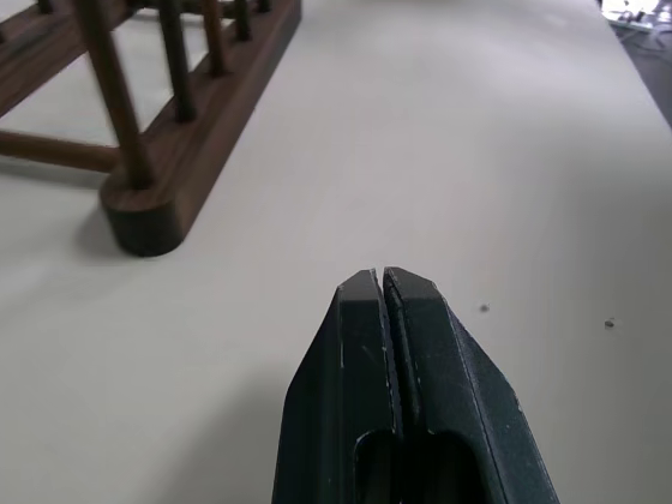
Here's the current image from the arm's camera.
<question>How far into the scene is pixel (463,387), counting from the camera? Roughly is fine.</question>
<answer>About 6 cm.</answer>
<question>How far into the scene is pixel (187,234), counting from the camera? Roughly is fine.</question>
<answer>About 15 cm.</answer>
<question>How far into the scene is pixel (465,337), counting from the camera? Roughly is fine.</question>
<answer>About 7 cm.</answer>
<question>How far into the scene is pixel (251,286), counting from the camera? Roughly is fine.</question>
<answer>About 14 cm.</answer>
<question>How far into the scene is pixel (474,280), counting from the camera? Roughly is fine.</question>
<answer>About 15 cm.</answer>
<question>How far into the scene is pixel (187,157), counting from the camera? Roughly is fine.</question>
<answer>About 15 cm.</answer>
